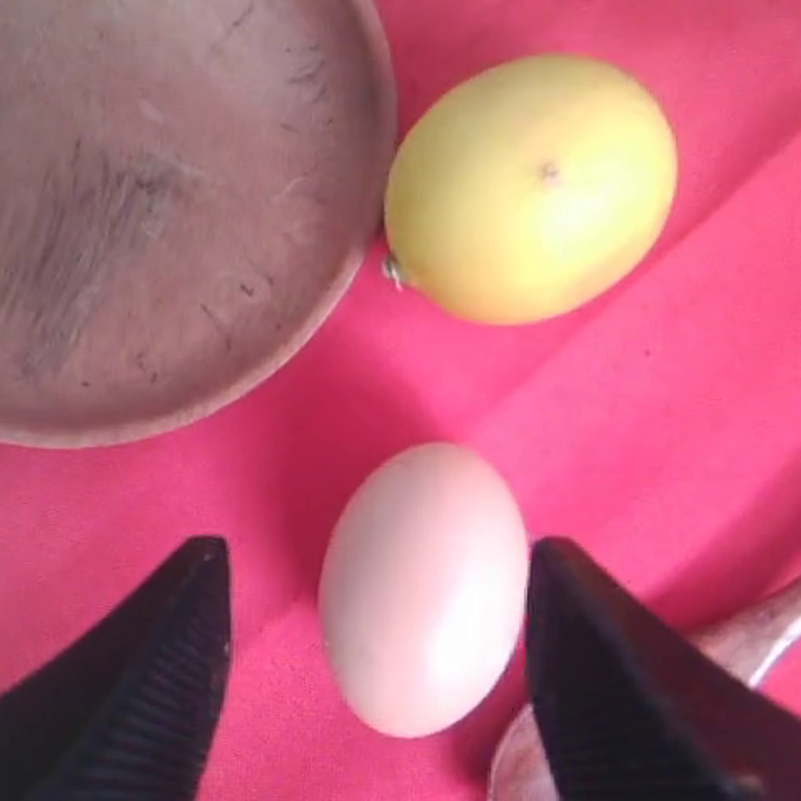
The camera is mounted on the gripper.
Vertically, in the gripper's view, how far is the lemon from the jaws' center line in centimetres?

Up 5.2cm.

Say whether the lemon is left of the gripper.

No.

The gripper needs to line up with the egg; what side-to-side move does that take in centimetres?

Right 0.8cm.

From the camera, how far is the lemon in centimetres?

15.3cm.

